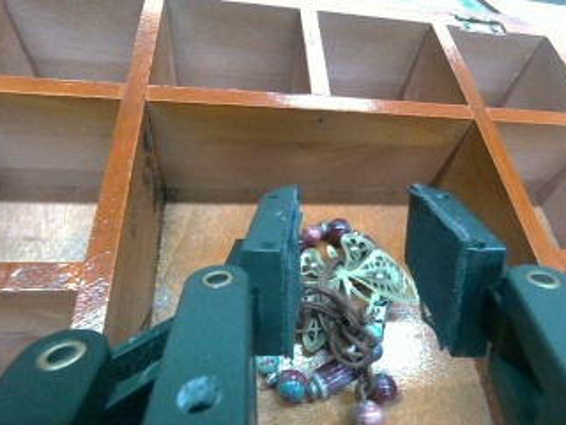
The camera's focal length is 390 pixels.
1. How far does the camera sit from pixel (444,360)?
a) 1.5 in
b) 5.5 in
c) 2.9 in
b
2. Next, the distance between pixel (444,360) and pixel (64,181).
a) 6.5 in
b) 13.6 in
a
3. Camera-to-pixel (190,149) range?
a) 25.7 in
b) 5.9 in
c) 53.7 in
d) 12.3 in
b
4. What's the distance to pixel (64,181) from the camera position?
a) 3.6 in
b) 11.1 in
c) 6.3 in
c
